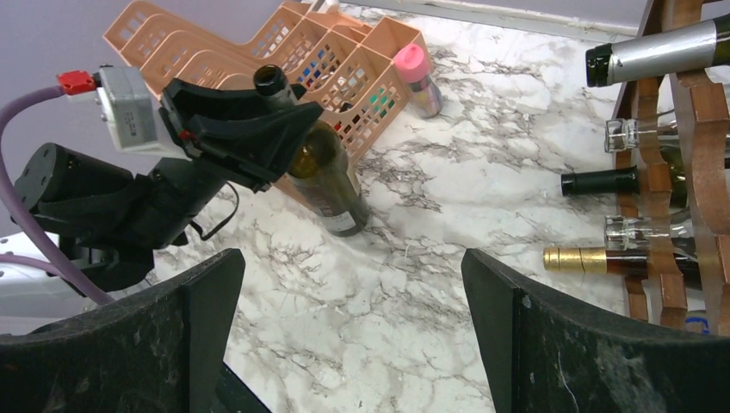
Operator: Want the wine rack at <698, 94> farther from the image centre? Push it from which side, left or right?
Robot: Left.
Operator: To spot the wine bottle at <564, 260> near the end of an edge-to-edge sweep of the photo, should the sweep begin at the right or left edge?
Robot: Left.
